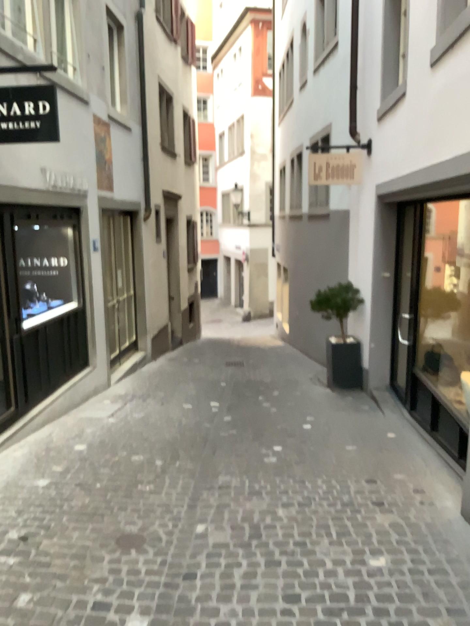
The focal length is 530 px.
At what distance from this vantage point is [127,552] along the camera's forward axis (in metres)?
2.98

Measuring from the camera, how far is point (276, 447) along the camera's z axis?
4.82m

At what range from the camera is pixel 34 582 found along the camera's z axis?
8.71ft

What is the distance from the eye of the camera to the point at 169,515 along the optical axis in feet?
11.3

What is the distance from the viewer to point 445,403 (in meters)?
4.51

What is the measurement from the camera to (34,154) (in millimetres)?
3881

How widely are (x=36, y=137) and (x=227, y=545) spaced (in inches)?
119

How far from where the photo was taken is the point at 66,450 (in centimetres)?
468

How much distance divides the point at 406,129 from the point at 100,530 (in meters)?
3.77

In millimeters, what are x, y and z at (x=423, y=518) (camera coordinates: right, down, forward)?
(1183, 1309, 3330)

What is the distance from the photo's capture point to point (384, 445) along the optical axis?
477 cm

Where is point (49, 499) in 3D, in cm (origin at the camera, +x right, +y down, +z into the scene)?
(-129, 130, 365)

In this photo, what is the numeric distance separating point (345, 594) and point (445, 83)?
3.30 meters

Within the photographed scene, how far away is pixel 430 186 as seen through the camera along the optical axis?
422cm

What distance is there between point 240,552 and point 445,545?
1.16 meters

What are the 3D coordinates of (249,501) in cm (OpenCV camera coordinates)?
(10, 133, 368)
